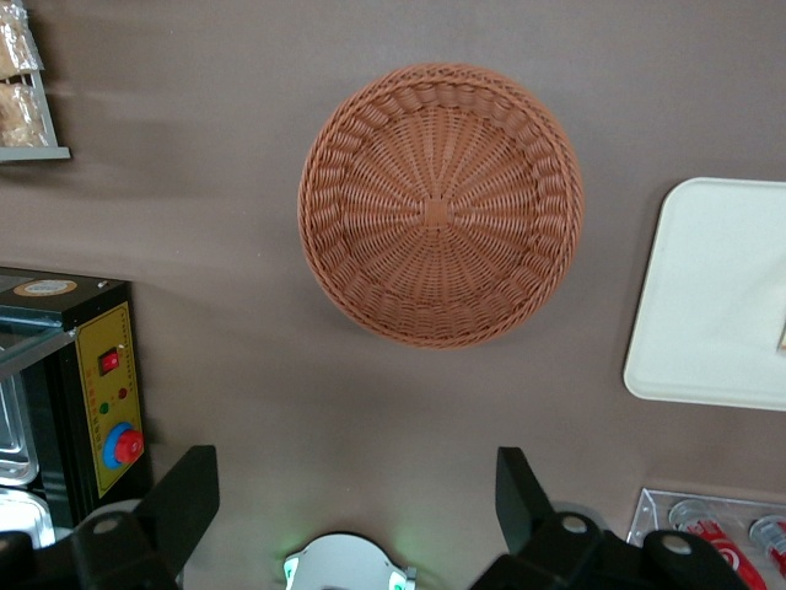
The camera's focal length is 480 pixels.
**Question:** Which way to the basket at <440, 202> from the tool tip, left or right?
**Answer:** Right.

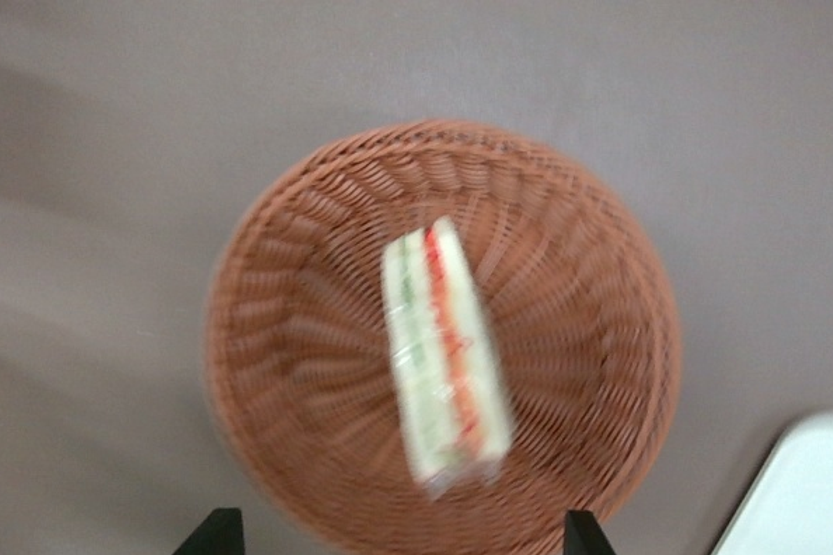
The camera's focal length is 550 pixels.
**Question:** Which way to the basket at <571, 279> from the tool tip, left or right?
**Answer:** Right.

